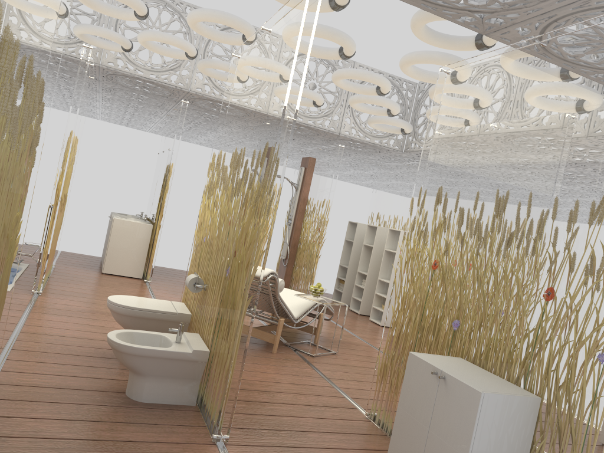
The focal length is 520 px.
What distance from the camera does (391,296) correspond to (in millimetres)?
3807

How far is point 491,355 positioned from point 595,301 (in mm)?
679

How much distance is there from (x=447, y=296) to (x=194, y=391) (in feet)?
5.65

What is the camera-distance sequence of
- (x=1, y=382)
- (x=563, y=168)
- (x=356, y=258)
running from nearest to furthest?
(x=563, y=168) → (x=1, y=382) → (x=356, y=258)

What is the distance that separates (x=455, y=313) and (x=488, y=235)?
0.51 metres

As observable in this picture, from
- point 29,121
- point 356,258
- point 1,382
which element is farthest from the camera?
point 356,258

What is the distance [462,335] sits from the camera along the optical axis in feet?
10.0

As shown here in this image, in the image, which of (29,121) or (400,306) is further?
(400,306)

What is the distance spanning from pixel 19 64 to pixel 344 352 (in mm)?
4619

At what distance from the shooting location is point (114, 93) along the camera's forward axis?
9138 mm

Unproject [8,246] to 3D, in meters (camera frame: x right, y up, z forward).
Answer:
(-1.32, -0.09, 2.36)

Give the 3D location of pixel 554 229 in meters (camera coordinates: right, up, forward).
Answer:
(1.25, -0.01, 2.59)

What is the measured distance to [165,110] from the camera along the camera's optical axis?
9.75 metres

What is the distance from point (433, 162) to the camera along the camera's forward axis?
364 centimetres

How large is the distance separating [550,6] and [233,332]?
8.44 feet

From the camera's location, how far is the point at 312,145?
405 inches

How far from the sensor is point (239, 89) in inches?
158

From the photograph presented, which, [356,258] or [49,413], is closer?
[49,413]

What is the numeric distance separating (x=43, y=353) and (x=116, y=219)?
12.4 ft

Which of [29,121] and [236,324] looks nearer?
[29,121]

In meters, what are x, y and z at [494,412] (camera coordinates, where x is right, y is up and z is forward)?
(0.87, -0.84, 2.37)

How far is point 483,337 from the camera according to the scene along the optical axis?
2888mm

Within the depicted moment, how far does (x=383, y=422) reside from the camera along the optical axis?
3607 mm
